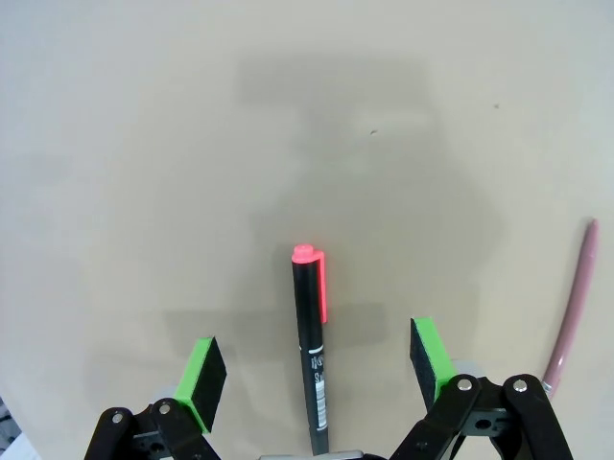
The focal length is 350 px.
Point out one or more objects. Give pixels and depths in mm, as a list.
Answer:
- reddish-brown pen (574, 305): 147 mm

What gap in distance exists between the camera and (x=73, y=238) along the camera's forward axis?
0.16 meters

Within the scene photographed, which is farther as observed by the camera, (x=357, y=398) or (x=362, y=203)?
(x=357, y=398)

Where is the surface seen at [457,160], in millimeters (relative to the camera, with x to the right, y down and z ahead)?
(64, -32, 137)

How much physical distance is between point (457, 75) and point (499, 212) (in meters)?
0.06

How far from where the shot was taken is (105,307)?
17.1 cm

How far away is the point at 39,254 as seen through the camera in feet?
0.55

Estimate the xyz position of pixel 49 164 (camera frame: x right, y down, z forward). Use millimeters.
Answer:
(-143, -40, 152)

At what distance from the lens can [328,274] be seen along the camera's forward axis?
155mm

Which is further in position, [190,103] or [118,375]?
[118,375]

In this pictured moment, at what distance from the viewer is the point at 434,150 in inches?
5.40

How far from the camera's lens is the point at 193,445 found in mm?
76

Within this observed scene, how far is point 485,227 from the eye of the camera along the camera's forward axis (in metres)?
0.14

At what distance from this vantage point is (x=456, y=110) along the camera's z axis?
132mm

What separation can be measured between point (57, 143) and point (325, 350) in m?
0.18

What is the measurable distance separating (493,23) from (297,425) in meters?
0.23

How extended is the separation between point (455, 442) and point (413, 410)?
0.329ft

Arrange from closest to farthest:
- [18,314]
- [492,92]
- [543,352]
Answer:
[492,92]
[543,352]
[18,314]
